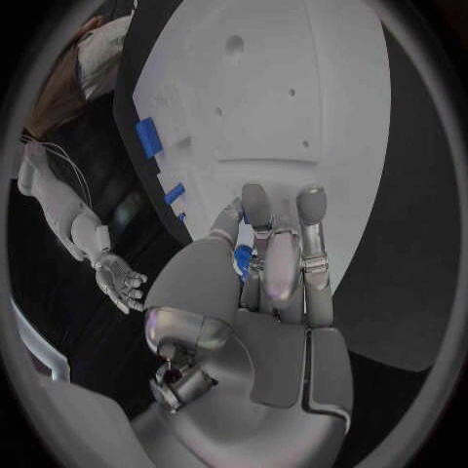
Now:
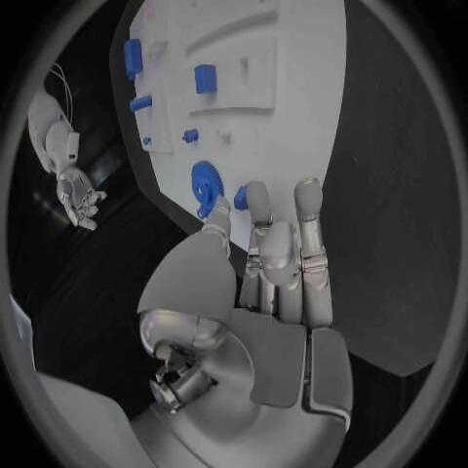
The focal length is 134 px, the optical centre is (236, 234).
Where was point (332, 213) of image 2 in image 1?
[351, 286]
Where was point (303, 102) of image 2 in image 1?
[335, 231]
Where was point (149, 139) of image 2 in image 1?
[184, 214]
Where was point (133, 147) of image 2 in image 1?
[159, 203]
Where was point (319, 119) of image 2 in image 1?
[345, 242]
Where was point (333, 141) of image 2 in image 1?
[354, 252]
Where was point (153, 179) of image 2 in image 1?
[186, 233]
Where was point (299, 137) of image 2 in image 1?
[329, 251]
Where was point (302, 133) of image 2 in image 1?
[332, 249]
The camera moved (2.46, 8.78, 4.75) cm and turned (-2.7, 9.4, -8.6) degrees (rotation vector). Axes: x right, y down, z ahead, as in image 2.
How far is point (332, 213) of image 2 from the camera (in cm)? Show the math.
In image 1: (351, 286)
Lens distortion: too large to triangulate
Depth ≈ 11.4 cm
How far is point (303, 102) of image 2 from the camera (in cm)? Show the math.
In image 1: (335, 231)
Lens distortion: too large to triangulate
Depth ≈ 7.7 cm
